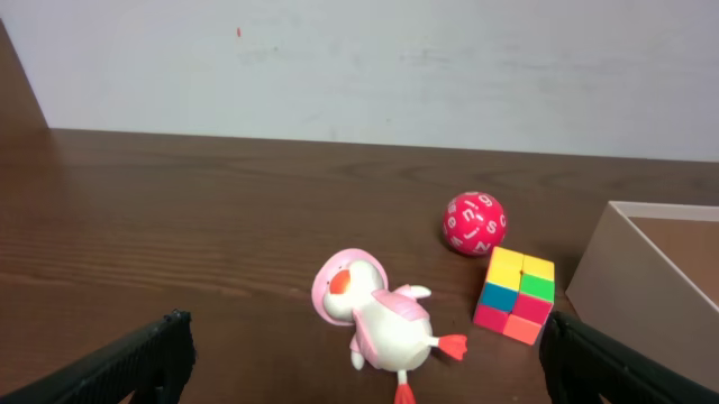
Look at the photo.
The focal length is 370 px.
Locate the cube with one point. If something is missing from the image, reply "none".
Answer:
x=515, y=294
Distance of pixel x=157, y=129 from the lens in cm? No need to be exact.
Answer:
60 centimeters.
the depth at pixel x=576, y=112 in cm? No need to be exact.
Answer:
57 centimeters.
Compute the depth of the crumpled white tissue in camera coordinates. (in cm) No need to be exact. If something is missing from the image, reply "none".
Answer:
none
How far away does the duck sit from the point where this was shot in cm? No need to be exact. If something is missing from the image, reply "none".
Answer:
25 centimeters.
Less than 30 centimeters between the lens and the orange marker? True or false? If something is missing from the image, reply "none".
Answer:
none
